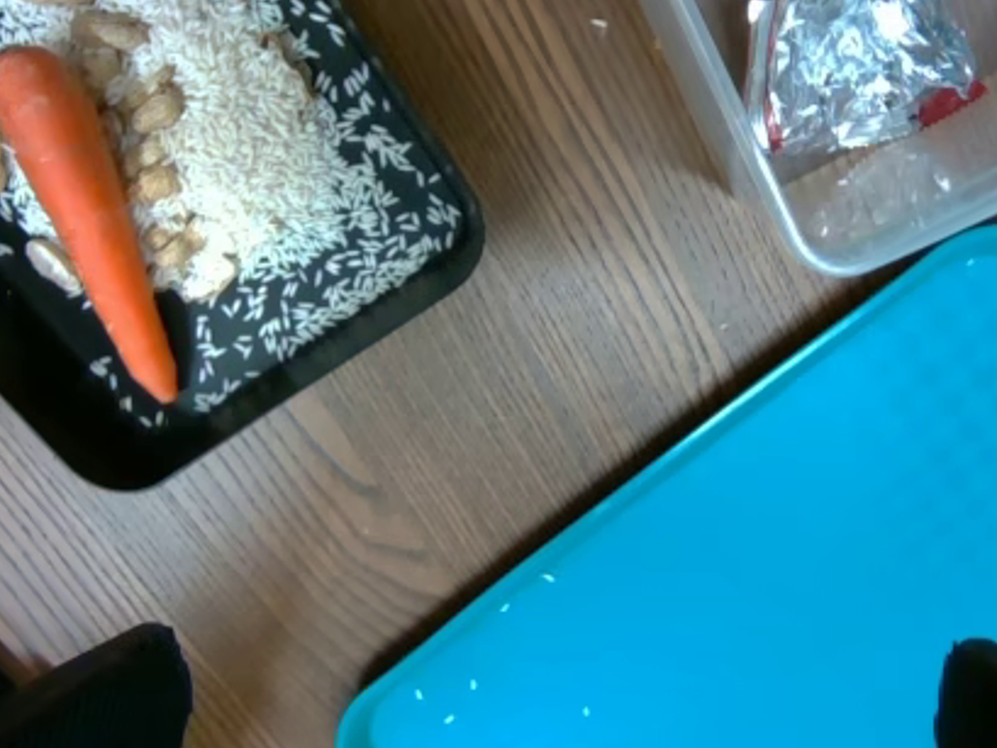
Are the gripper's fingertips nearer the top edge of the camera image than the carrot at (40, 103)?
No.
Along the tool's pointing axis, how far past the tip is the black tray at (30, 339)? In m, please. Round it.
0.22 m.
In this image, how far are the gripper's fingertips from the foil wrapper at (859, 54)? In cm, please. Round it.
26 cm.
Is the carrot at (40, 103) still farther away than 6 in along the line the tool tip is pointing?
Yes.
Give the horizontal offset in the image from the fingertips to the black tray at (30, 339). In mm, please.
212 mm left.
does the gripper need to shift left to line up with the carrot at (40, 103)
Yes.
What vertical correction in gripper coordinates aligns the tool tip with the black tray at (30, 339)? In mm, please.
47 mm down.
